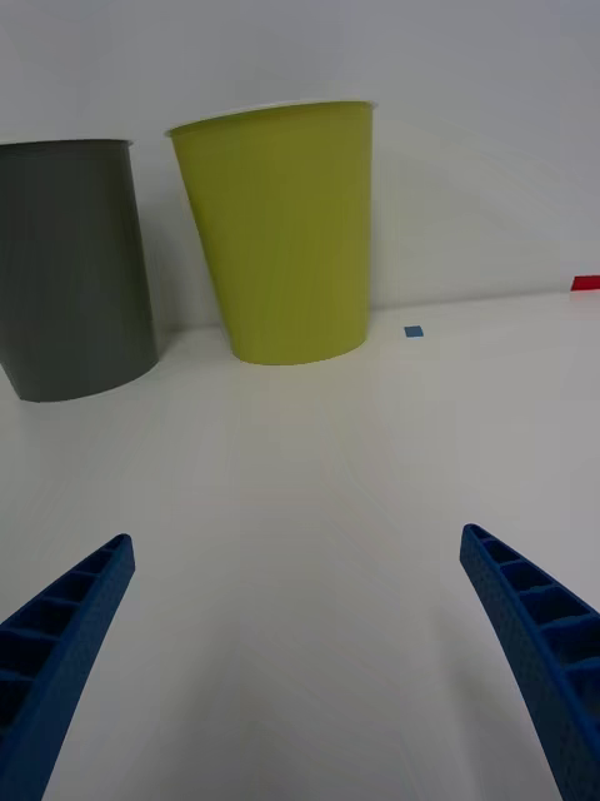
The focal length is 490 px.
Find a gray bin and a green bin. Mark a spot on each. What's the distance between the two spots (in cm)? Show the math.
Gray bin: pixel (69, 269), depth ≈ 44.4 cm
Green bin: pixel (281, 238), depth ≈ 44.4 cm
Gap across the image ≈ 19.6 cm
Depth gap = 44.4 - 44.4 = 0.0 cm
Straight-line distance = √(gap across the image² + depth gap²) = √(19.6² + 0.0²) = 19.6 cm
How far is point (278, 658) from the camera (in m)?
0.199
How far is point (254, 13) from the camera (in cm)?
50.7
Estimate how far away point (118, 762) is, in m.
0.169
